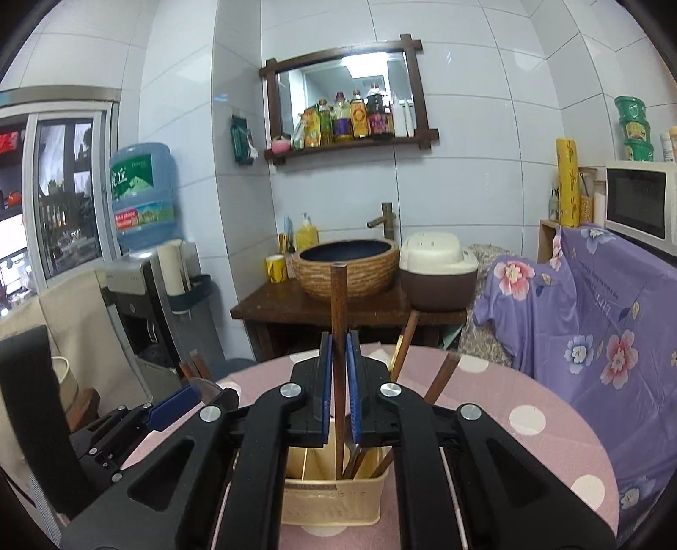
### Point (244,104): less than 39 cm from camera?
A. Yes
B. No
B.

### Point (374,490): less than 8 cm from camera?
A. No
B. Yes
A.

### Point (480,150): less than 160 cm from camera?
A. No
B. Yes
B.

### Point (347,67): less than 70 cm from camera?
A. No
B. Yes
A.

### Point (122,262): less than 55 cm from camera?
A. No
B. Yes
A.

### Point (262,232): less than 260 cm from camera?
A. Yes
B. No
A.

